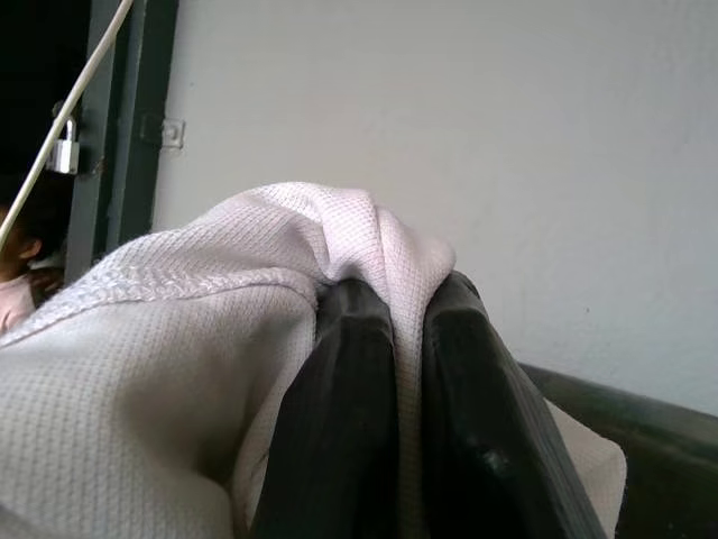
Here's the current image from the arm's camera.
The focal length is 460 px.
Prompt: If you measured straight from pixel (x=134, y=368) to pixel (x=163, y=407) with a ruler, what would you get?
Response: 0.7 centimetres

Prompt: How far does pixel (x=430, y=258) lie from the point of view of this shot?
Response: 8.2 centimetres

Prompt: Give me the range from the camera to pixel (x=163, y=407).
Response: 6.1 centimetres

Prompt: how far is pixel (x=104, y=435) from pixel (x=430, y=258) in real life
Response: 5.5 centimetres

